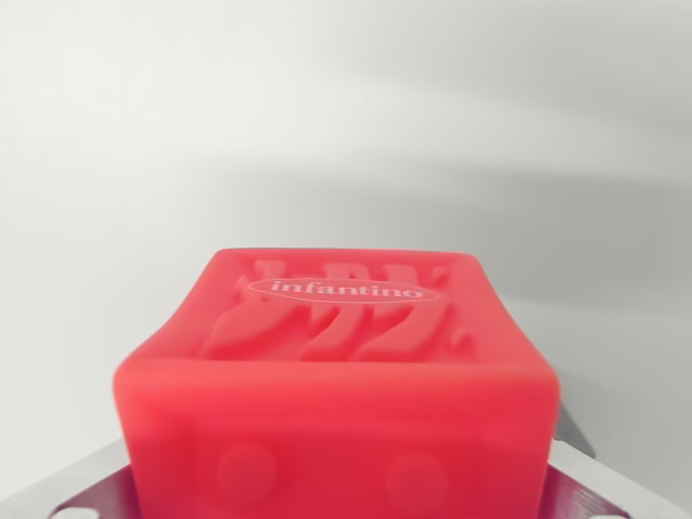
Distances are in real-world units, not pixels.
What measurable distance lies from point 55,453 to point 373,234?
0.667 feet

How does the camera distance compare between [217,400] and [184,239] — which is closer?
[217,400]

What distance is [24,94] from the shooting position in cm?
23.7

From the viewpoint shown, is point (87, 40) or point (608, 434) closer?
point (87, 40)

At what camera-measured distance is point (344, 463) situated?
7.3 cm

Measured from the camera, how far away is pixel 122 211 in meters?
0.252

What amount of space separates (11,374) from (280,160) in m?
0.174

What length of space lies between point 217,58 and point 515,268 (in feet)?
0.536

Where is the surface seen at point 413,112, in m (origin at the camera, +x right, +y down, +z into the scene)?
(0.026, -0.065, 0.240)

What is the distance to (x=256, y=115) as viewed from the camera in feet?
0.787

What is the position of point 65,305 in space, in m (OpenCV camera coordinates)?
(-0.139, 0.021, 0.265)

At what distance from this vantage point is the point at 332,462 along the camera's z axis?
0.238 ft

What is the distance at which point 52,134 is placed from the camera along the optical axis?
0.242 meters

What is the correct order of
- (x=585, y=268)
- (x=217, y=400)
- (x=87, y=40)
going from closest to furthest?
(x=217, y=400) → (x=87, y=40) → (x=585, y=268)

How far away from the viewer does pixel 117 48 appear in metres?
0.232

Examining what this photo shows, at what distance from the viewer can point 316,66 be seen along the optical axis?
234mm

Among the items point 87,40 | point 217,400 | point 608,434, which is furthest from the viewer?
point 608,434

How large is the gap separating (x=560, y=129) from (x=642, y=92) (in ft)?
0.121

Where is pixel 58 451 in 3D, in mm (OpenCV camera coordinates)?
(-155, 99, 288)

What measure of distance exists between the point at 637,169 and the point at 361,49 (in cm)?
13.4

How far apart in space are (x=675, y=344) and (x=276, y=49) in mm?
234

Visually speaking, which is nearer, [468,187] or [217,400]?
[217,400]

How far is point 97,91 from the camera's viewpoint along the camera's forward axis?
237 mm
